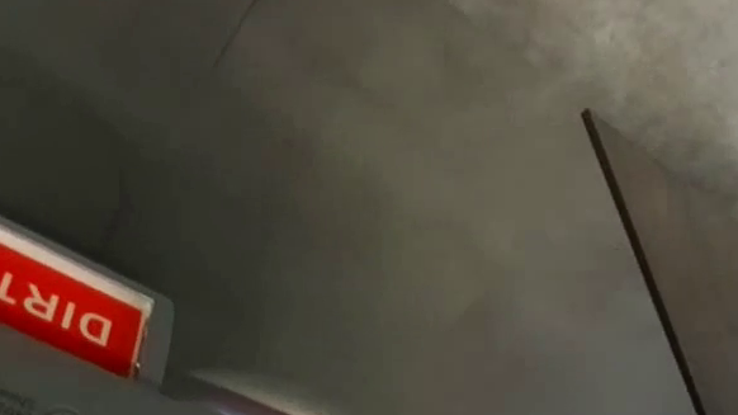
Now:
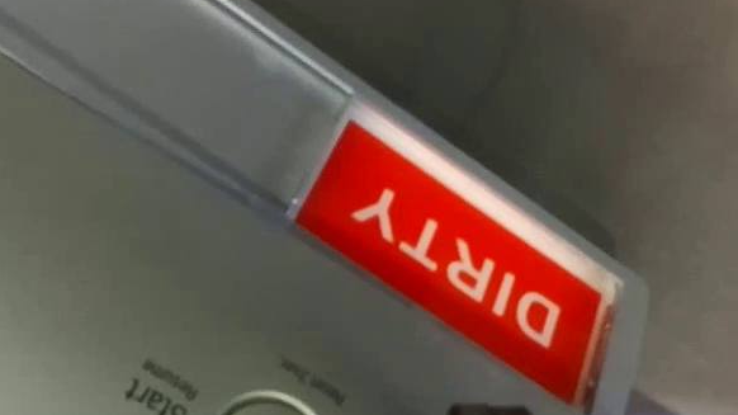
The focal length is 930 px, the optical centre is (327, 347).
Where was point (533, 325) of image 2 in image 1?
[92, 333]
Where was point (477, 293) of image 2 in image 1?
[47, 316]
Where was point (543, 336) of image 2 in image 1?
[100, 339]
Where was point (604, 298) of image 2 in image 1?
[144, 313]
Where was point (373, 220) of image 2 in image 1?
out of view
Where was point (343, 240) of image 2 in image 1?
out of view
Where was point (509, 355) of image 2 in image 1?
[75, 351]
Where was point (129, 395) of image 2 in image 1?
out of view
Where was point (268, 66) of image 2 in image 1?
out of view
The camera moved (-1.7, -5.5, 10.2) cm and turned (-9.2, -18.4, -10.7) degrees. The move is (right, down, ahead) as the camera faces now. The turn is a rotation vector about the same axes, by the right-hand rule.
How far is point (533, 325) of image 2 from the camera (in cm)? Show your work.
Match in image 1: (92, 333)
Lens distortion: small
Without the rotation = (92, 333) rotated by (9.2, 18.4, 10.7) degrees = (414, 169)
Shift in y = 169 − 325 = -156 px
Pixels from centre = 169 − 347 = -178 px
Depth = (focal length × move down − pixels from centre × move ahead) / shift = (930 × (-5.5) − (-178) × 10.2) / (-156) = (-5115 − (-1815.6)) / (-156) = -3299.4 / (-156) = 21.2 cm
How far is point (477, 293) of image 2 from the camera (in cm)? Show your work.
Match in image 1: (47, 316)
Lens distortion: small
Without the rotation = (47, 316) rotated by (9.2, 18.4, 10.7) degrees = (374, 145)
Shift in y = 145 − 293 = -148 px
Pixels from centre = 145 − 347 = -202 px
Depth = (focal length × move down − pixels from centre × move ahead) / shift = (930 × (-5.5) − (-202) × 10.2) / (-148) = (-5115 − (-2060.4)) / (-148) = -3054.6 / (-148) = 20.6 cm
